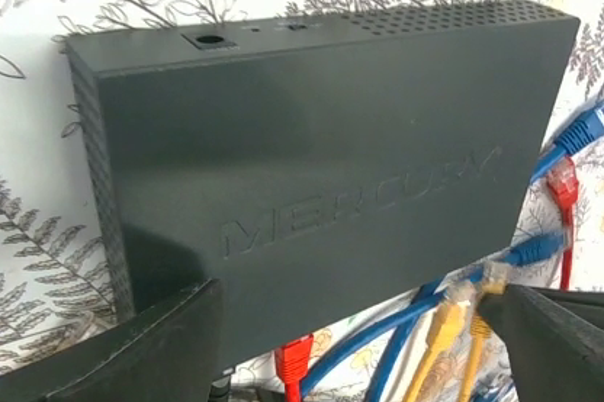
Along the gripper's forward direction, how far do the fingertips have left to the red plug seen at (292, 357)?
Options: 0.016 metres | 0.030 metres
0.016 metres
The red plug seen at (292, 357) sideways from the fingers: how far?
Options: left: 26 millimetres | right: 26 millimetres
left: 26 millimetres
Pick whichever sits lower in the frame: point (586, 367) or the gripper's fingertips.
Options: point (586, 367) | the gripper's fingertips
point (586, 367)
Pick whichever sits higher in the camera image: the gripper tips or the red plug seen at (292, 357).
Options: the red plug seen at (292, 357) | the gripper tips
the gripper tips
